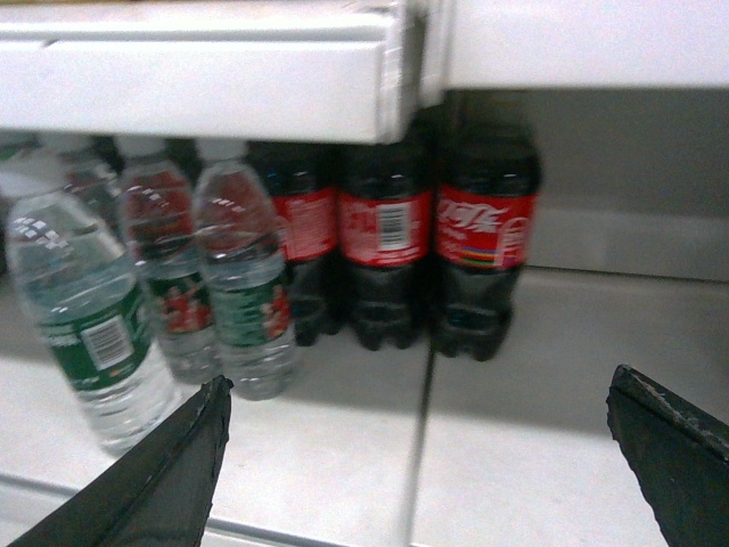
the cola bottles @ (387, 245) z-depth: 36.1 centimeters
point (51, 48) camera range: 15.2 centimeters
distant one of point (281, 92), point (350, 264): Point (350, 264)
